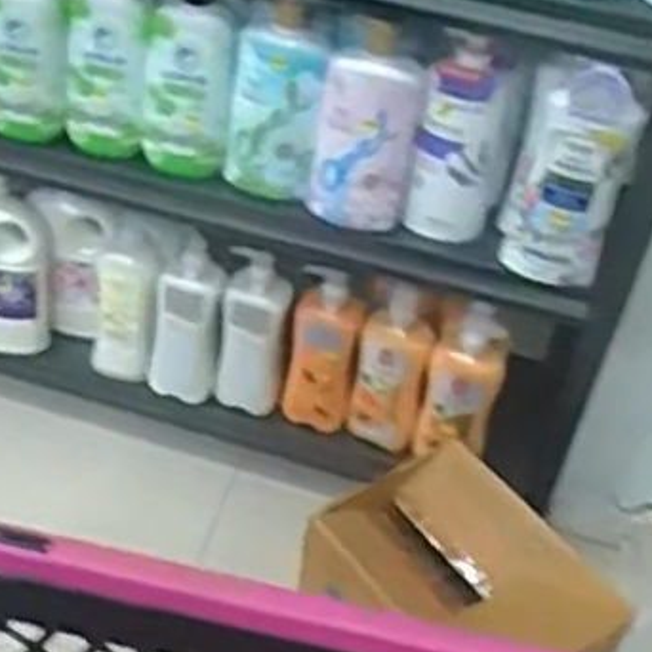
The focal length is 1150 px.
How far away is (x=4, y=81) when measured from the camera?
1.366m

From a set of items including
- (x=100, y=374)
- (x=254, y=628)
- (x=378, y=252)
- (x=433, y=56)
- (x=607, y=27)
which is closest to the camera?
(x=254, y=628)

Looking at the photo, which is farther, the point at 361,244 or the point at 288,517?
the point at 288,517

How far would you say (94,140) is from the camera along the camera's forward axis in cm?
140.6

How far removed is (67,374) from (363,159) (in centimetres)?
63.8

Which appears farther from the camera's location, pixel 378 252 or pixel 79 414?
pixel 79 414

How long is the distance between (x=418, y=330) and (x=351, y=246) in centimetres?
17.0

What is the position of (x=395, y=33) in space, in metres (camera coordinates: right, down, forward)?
(0.077, -0.324, 1.262)

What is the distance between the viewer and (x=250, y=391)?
1.609 meters

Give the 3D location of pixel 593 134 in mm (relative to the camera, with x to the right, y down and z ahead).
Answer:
(274, -196, 1178)

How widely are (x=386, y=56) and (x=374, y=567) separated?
0.592 metres

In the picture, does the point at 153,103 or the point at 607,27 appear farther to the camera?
the point at 153,103

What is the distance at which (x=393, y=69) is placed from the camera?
48.96 inches

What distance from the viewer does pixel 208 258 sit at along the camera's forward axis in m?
1.532

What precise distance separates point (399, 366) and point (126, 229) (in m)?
0.410

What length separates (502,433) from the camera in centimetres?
162.6

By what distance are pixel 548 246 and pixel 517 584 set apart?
0.395 meters

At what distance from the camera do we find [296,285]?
1528mm

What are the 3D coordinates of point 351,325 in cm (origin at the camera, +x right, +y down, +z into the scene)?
(3.4, -0.2, 152.1)

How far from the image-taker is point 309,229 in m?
1.440

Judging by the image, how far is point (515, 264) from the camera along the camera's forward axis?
1.311 m

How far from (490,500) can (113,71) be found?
2.246 feet

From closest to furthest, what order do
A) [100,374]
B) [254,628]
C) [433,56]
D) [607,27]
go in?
1. [254,628]
2. [607,27]
3. [433,56]
4. [100,374]
